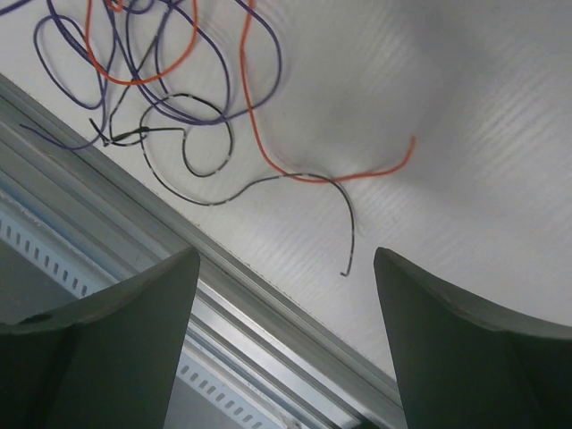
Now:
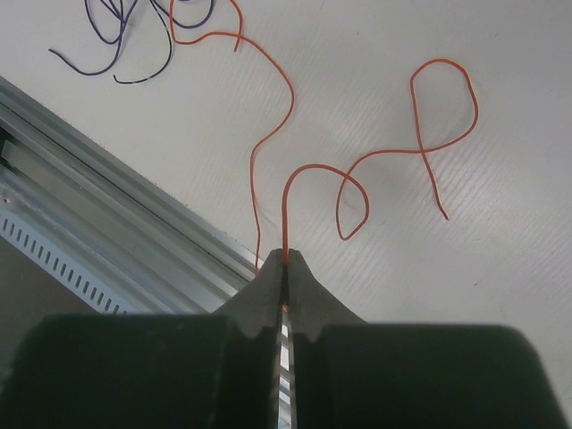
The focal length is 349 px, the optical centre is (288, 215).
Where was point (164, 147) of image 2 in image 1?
[164, 149]
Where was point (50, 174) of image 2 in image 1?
[22, 161]
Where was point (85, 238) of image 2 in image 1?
[76, 240]
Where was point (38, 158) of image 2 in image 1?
[4, 139]
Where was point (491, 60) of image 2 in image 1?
out of view
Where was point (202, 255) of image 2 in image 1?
[218, 281]
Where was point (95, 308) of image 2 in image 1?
hidden
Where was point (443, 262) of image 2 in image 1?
hidden
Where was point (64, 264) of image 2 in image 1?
[57, 263]
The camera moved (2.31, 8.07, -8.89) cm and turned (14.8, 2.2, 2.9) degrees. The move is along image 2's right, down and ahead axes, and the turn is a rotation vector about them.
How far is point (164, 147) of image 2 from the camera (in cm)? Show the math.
Match in image 1: (164, 149)
Lens distortion: small
With the camera's turn undone = (164, 149) rotated by (-14.8, -2.2, -2.9) degrees = (149, 246)
Parallax in y = 246 - 147 = 99 px
Pixels from centre = 246 - 215 = 31 px
Depth = (focal length × move down - pixels from centre × move ahead) / parallax = (349 × 8.07 - 31 × (-8.89)) / 99 = (2816.43 - (-275.59)) / 99 = 3092.02 / 99 = 31.2 cm
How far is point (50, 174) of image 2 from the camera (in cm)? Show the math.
Match in image 1: (22, 161)
Lens distortion: small
With the camera's turn undone = (22, 161) rotated by (-14.8, -2.2, -2.9) degrees = (0, 266)
Parallax in y = 266 - 174 = 92 px
Pixels from centre = 266 - 215 = 51 px
Depth = (focal length × move down - pixels from centre × move ahead) / parallax = (349 × 8.07 - 51 × (-8.89)) / 92 = (2816.43 - (-453.39)) / 92 = 3269.82 / 92 = 35.5 cm
